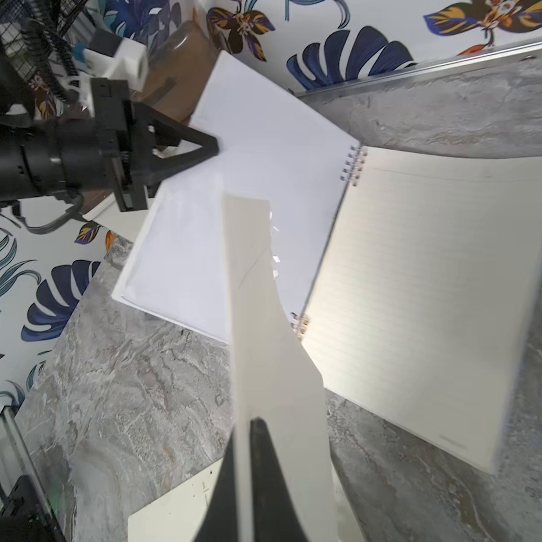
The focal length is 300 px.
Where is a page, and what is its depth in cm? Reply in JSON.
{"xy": [423, 296], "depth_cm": 29.4}
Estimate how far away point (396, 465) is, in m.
0.249
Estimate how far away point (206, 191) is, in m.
0.295
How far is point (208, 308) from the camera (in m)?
0.288
